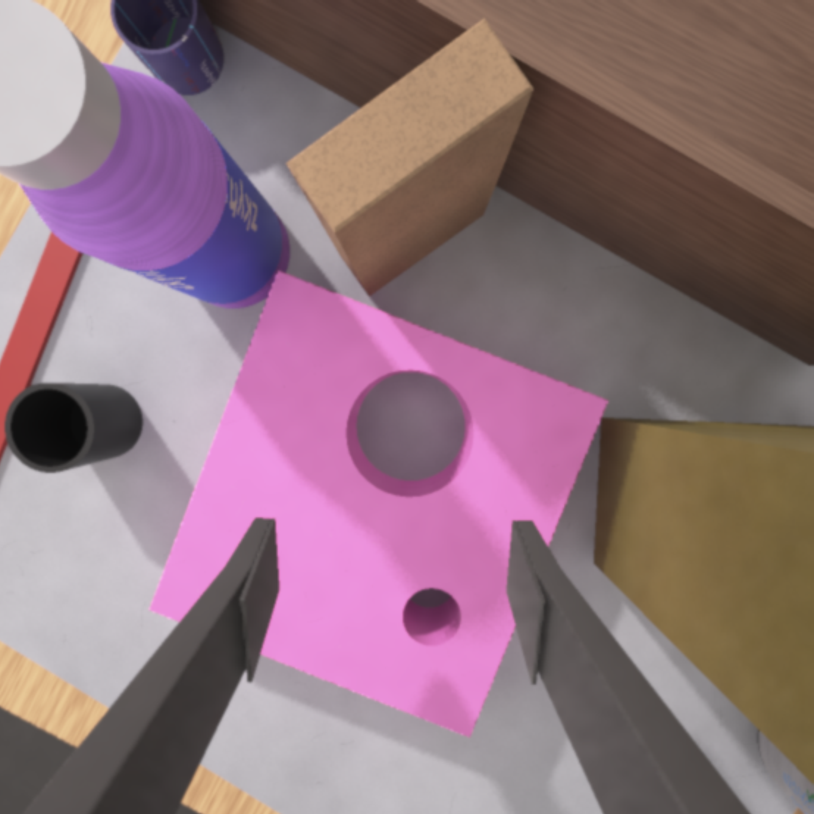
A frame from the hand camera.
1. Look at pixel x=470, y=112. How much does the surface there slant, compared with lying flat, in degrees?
0 degrees.
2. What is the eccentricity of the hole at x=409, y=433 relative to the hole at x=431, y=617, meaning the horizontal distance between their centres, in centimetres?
6.4 centimeters.
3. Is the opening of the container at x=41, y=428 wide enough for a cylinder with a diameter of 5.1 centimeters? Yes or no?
No.
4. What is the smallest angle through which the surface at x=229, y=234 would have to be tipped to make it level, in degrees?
90 degrees.
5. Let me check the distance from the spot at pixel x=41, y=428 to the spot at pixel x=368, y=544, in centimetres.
13.0 centimeters.
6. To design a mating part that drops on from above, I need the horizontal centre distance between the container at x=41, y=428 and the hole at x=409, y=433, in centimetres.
12.5 centimeters.
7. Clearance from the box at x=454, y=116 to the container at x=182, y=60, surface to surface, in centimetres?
8.4 centimeters.
